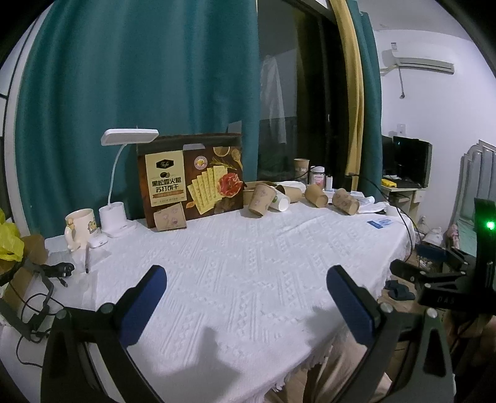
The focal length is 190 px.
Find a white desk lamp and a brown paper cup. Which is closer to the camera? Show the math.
White desk lamp: pixel (116, 224), depth ≈ 47.7 cm
Brown paper cup: pixel (264, 193), depth ≈ 57.7 cm
Comparison: 47.7 < 57.7
Answer: white desk lamp
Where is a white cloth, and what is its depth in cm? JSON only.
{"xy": [271, 93], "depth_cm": 146.3}
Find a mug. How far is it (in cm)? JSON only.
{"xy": [81, 224], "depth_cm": 37.5}
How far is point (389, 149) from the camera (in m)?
1.39
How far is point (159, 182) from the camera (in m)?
0.50
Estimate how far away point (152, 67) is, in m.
0.44
